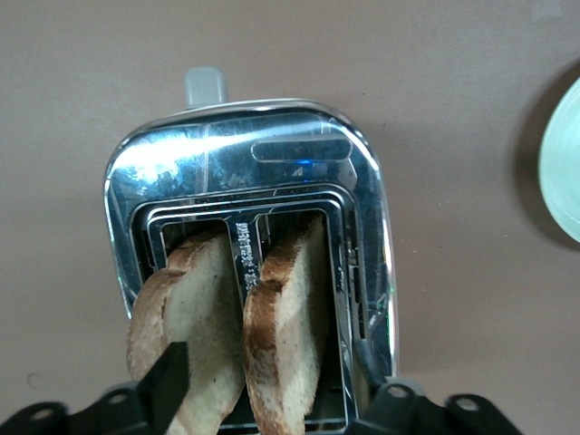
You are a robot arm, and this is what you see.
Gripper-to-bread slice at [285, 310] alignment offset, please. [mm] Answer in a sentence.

Slide 7 mm to the right and 19 mm up.

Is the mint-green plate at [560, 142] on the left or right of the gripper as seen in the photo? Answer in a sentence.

That's right.

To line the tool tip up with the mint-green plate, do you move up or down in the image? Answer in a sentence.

Camera frame says up.

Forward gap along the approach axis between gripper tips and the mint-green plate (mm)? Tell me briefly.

Roughly 166 mm ahead of the tips.

